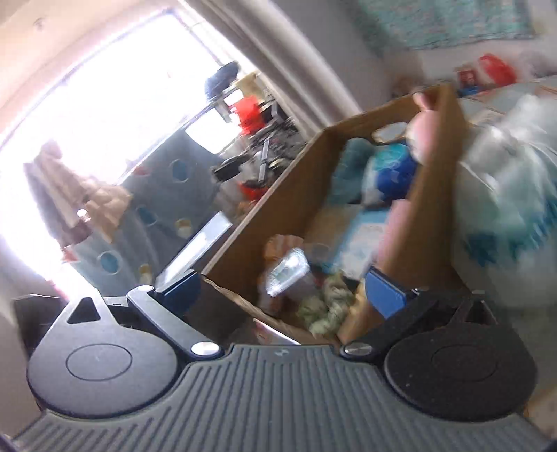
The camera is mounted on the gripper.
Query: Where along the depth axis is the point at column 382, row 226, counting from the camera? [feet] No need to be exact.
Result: 1 ft.
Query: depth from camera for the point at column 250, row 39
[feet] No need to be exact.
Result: 5 ft.
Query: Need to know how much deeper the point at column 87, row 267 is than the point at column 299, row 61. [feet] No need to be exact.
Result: 1 ft.
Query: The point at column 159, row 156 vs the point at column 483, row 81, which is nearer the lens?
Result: The point at column 483, row 81.
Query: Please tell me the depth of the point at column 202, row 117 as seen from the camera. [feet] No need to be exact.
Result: 8 ft.
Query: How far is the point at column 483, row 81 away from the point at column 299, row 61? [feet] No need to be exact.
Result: 4 ft.
